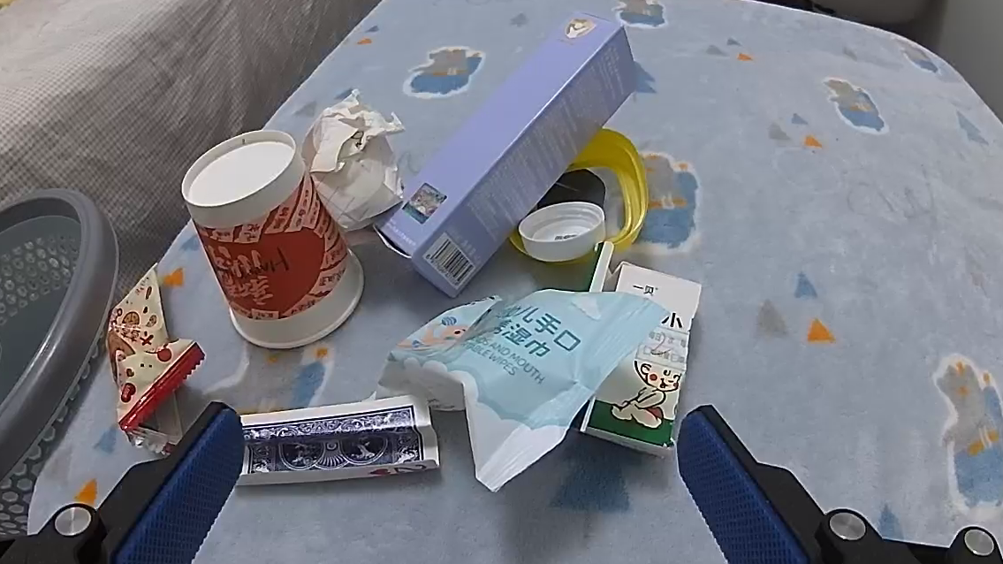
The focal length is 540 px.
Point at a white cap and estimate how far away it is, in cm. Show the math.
Location: (559, 232)
Endpoints: (520, 241), (605, 224)
Size in the image = √((605 − 520)² + (241 − 224)²) = 87 px
Actual size ≈ 3.9 cm
Depth = focal length × actual size ÷ size in the image = 540 × 3.9 ÷ 87 = 24.2 cm
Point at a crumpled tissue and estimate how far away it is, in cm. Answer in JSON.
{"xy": [356, 161], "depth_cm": 23.0}
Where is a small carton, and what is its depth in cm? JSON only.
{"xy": [648, 373], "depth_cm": 18.9}
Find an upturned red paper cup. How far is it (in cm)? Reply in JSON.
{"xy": [277, 249], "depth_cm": 21.2}
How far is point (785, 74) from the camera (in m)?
0.39
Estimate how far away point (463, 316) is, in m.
0.21
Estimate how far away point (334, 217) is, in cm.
22.7
